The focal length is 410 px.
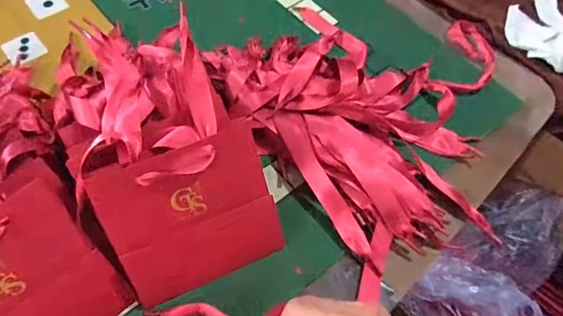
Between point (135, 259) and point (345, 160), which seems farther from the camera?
point (345, 160)

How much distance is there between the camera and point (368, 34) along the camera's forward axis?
0.64m

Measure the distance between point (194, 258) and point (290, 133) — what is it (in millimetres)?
161

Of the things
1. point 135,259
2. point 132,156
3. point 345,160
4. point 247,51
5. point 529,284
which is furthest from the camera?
point 529,284

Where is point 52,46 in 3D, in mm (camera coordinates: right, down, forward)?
(-286, -139, 507)

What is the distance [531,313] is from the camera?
58.9 centimetres

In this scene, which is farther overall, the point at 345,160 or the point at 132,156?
the point at 345,160

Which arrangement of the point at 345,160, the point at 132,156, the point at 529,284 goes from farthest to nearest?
the point at 529,284
the point at 345,160
the point at 132,156

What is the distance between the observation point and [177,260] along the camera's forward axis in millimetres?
365

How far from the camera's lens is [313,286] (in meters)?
0.41

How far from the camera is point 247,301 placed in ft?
1.37

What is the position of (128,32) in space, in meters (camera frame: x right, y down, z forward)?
(-0.195, -0.159, 0.523)

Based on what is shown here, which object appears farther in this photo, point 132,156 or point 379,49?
point 379,49

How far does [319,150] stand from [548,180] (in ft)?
1.50

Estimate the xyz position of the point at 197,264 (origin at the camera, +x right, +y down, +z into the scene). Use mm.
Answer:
(-77, 97, 372)

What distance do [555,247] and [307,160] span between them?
16.99 inches

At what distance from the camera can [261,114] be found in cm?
45.3

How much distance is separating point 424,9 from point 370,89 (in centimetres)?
18.9

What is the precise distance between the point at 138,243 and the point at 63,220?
2.48 inches

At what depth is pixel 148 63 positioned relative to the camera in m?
0.38

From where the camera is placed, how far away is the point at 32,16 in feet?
1.73

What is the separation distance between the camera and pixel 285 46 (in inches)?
19.43

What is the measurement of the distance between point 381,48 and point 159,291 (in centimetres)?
47.4
